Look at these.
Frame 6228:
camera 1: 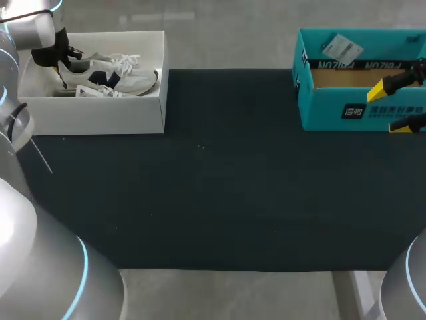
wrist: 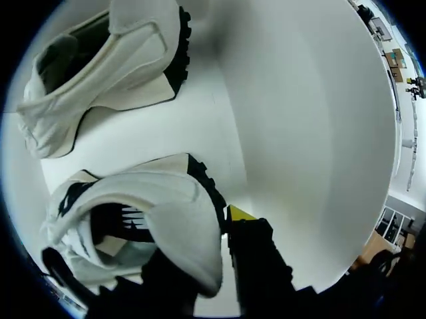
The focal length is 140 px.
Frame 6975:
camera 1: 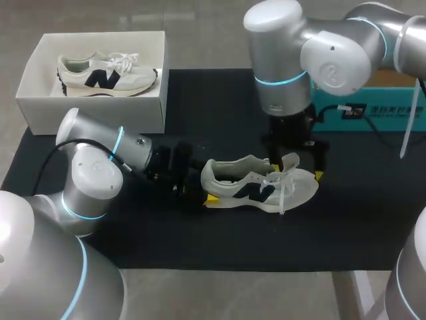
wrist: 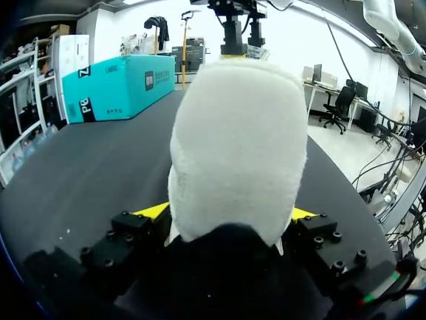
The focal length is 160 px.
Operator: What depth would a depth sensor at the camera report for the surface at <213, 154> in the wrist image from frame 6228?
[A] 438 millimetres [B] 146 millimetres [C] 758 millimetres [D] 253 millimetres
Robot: B
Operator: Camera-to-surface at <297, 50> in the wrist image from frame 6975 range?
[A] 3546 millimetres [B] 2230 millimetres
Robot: B
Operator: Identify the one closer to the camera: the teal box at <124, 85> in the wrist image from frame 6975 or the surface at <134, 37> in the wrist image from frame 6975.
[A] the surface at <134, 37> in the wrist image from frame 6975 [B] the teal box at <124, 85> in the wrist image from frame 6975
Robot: B
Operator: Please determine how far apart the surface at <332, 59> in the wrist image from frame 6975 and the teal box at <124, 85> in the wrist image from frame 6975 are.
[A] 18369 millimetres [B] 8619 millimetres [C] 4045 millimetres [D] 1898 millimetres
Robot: C
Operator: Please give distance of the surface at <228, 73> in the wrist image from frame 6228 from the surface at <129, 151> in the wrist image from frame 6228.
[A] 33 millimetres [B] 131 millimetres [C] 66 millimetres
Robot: B
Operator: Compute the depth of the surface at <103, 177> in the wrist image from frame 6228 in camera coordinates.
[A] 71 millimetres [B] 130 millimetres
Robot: B
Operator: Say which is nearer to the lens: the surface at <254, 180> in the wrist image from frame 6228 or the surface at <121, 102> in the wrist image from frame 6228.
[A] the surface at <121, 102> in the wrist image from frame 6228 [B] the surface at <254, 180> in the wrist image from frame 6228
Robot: A
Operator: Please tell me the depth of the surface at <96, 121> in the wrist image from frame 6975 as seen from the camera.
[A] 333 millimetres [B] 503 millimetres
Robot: A
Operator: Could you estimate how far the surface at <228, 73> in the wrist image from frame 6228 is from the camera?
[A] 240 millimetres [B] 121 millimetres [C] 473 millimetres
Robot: B
